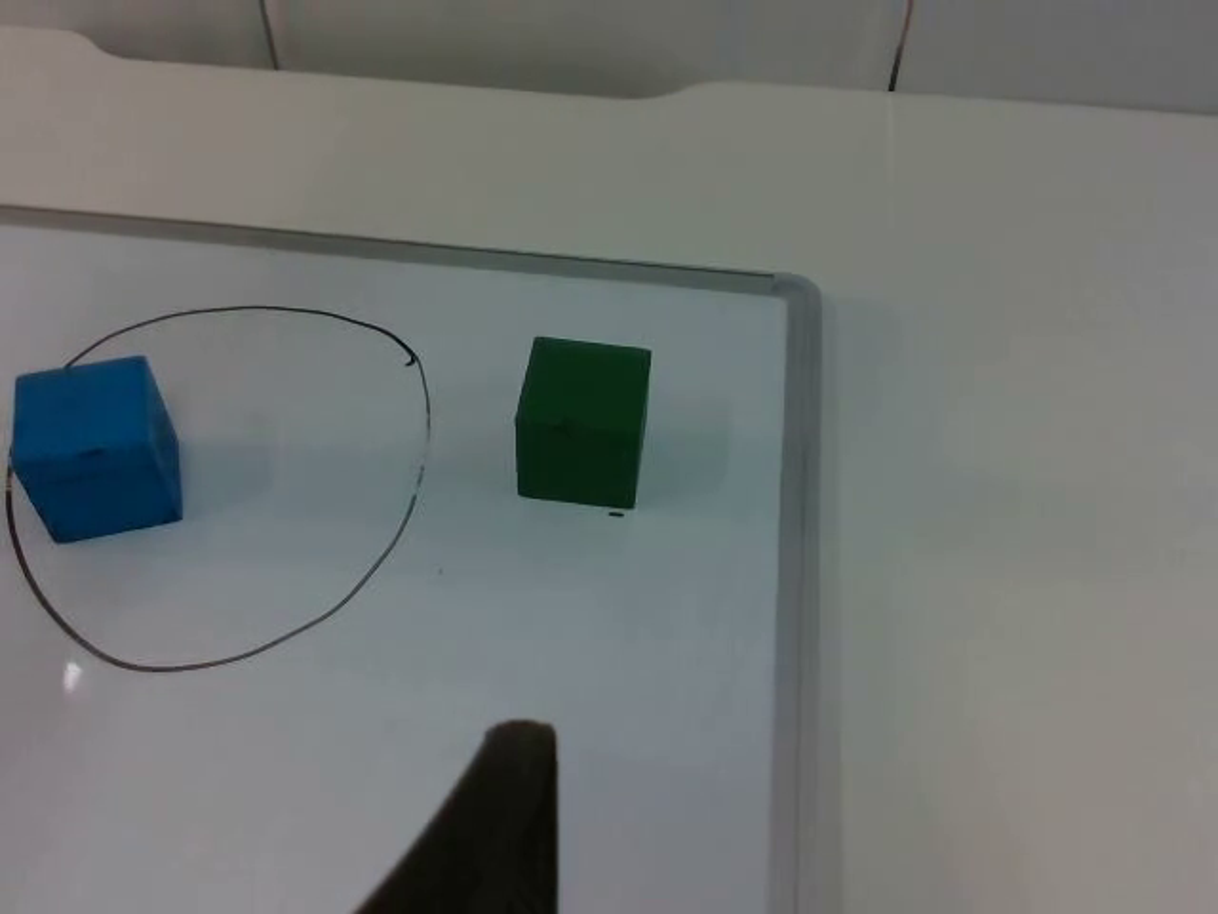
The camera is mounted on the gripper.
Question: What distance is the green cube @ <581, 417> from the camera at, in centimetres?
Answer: 44.7 centimetres.

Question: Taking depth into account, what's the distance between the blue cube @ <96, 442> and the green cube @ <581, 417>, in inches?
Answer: 7.1 inches.

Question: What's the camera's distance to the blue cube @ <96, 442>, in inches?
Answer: 17.0 inches.

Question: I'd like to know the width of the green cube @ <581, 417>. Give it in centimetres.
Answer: 5.0 centimetres.

